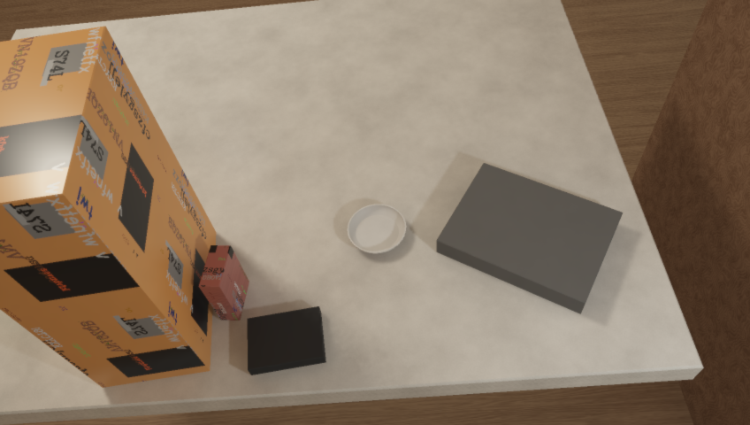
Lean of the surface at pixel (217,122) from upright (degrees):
90
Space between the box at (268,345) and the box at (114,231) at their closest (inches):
1.4
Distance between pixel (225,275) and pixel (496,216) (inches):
10.2
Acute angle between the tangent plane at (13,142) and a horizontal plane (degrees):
0
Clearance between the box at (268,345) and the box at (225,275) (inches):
0.4
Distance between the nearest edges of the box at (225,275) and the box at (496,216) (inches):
7.3
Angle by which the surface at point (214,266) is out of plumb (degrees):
90
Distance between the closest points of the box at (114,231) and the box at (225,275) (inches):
0.3
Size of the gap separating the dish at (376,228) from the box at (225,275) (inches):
4.1
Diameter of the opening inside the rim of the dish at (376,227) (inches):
2.2
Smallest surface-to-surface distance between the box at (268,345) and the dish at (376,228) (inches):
2.8
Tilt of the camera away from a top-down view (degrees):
37
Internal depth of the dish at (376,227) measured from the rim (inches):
0.3
